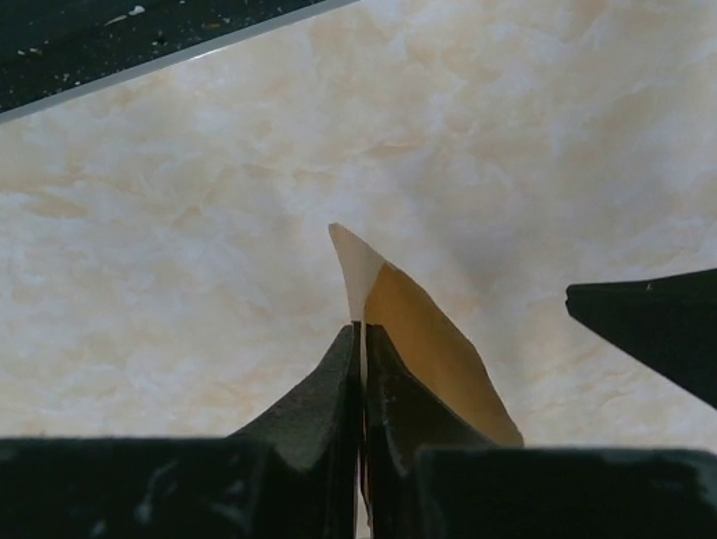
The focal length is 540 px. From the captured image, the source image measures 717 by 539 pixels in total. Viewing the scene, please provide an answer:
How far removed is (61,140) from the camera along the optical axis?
0.240 m

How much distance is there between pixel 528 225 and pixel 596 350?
0.394 ft

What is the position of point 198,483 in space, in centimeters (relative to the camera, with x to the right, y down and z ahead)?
(-1.0, 1.3, 3.3)

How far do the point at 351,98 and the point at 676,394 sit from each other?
1.050ft

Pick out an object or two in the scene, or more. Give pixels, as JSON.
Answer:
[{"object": "coffee filter", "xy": [422, 333]}]

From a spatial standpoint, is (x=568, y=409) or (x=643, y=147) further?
(x=568, y=409)

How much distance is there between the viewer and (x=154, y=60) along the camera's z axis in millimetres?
218

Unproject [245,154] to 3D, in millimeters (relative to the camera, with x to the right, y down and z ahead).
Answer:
(-51, -52, 247)

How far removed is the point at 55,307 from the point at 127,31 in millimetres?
169

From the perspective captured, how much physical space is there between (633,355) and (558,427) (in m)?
0.227

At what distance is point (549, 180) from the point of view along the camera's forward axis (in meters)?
0.259

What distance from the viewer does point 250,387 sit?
35.9 cm

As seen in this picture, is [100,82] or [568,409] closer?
[100,82]

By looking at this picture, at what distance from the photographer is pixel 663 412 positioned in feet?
1.291

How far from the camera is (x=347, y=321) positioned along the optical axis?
0.320m

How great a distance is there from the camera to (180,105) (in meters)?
0.231

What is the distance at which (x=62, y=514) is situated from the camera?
0.032 metres

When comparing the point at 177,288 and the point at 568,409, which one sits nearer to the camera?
the point at 177,288
